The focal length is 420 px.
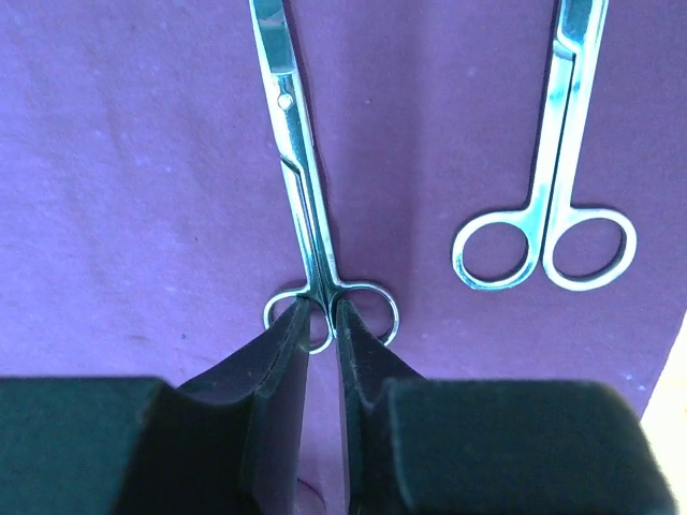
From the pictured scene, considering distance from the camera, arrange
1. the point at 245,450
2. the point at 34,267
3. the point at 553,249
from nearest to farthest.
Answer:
the point at 245,450
the point at 553,249
the point at 34,267

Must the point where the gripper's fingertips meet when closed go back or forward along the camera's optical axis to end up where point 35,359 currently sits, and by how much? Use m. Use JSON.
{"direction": "forward", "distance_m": 0.027}

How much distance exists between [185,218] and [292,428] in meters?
0.076

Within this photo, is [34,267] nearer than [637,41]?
No

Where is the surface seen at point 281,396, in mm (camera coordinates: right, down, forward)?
(-11, 28, 81)

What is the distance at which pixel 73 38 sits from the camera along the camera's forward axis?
115 millimetres

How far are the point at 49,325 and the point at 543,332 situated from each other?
0.189m

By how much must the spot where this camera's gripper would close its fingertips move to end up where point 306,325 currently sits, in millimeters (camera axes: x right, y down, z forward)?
(-4, 3, -16)

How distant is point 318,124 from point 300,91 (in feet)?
0.034

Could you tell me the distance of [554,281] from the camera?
13.5 centimetres

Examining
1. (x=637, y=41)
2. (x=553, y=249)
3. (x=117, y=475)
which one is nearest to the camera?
(x=117, y=475)

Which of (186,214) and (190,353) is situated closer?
(186,214)

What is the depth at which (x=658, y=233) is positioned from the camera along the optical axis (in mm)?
125

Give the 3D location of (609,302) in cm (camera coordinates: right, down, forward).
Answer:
(8.9, 1.6, 13.7)

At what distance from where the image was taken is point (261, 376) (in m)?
0.080

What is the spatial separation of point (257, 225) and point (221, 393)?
0.248 ft

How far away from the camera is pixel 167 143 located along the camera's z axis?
126mm

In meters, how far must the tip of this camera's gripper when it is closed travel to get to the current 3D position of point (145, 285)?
0.066

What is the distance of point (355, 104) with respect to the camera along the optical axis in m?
0.116

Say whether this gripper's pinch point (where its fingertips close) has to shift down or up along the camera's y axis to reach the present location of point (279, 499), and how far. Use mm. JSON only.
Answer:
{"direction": "down", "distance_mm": 29}

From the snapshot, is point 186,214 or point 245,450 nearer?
point 245,450

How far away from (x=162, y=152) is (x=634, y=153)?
5.41 inches

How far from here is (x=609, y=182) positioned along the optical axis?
119 millimetres

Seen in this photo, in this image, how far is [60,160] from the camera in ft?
0.433

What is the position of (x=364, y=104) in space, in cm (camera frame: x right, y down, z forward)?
(0.7, -4.2, 11.6)

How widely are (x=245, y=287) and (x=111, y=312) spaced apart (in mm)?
57

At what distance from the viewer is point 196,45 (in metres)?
0.113
